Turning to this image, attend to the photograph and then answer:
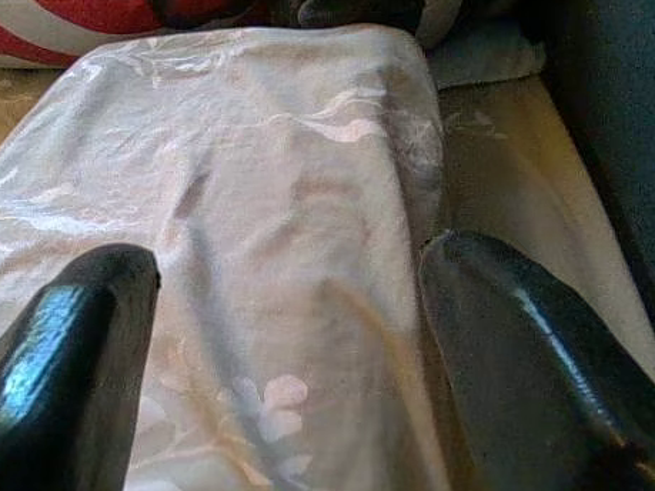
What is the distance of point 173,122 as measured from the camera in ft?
1.47

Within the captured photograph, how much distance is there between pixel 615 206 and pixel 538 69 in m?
0.26

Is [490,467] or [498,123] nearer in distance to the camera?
[490,467]

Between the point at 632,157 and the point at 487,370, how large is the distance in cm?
45.8

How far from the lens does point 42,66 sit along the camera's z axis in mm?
676

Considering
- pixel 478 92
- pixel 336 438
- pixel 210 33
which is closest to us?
pixel 336 438

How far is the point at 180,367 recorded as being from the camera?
0.866 ft

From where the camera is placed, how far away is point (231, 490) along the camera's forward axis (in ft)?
0.72

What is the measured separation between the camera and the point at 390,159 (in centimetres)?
37.1

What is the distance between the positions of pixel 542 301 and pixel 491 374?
0.01 meters

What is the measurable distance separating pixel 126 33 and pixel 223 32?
142mm

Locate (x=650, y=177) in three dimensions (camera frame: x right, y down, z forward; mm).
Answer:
(240, -51, 451)

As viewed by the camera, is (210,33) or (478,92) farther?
(478,92)

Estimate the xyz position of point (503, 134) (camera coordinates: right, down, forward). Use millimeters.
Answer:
(179, -113, 610)

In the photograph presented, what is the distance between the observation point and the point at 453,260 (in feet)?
0.31

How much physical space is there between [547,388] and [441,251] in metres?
0.04

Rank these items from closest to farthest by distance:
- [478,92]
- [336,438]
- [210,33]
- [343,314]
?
[336,438] < [343,314] < [210,33] < [478,92]

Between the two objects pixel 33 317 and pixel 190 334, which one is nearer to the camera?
pixel 33 317

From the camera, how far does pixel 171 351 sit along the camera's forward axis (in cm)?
27.2

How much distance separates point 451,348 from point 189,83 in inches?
17.66

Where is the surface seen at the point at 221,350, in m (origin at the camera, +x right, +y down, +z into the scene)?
(-0.051, 0.050, 0.270)

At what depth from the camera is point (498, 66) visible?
683 mm

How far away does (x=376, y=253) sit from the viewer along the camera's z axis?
316 mm
